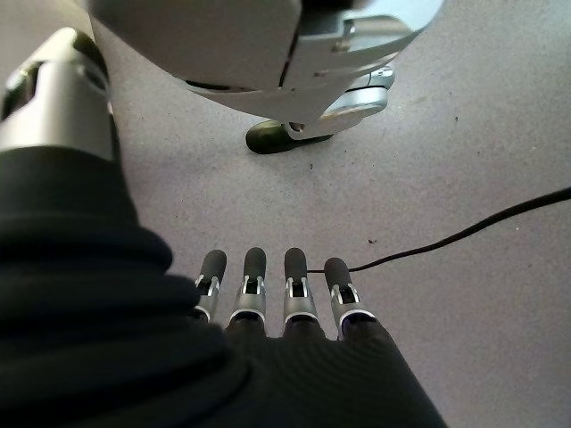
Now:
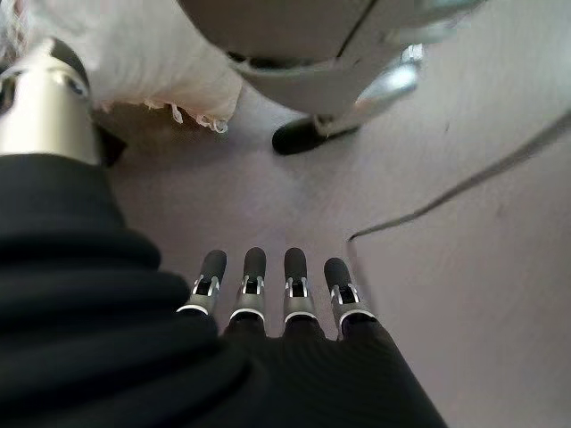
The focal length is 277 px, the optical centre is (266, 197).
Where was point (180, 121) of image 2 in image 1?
hidden
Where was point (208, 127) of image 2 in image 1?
hidden
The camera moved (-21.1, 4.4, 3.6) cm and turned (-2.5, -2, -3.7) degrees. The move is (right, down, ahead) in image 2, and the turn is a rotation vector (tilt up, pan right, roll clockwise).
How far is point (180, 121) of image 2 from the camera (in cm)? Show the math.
Match in image 1: hidden, so can't triangulate
Depth ≈ 56.1 cm
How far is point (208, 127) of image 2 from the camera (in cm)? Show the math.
Match in image 1: hidden, so can't triangulate
Depth ≈ 56.0 cm
